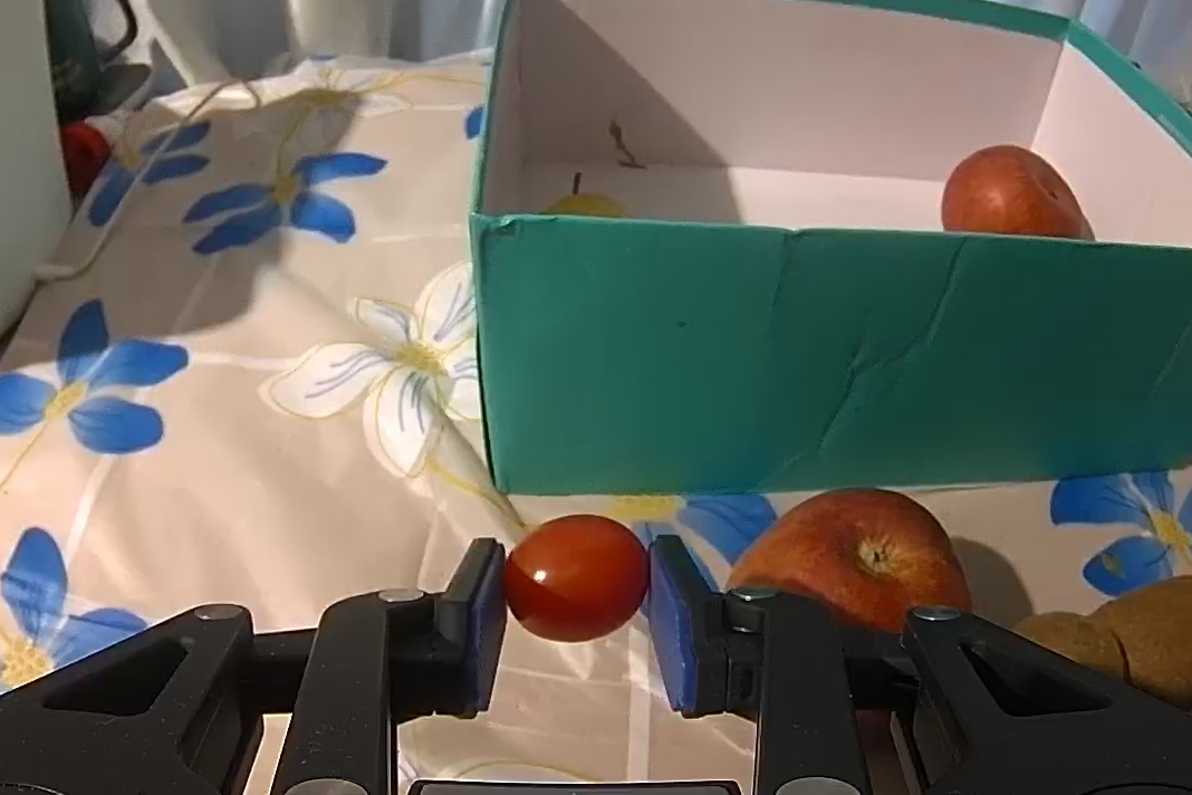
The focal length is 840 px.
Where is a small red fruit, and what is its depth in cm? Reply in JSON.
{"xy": [577, 577], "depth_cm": 13.0}
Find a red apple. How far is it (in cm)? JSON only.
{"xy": [868, 553], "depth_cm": 19.6}
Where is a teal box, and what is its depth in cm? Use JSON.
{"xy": [776, 321], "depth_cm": 21.6}
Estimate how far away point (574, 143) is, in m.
0.407
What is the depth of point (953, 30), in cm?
35.6
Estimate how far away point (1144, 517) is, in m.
0.262
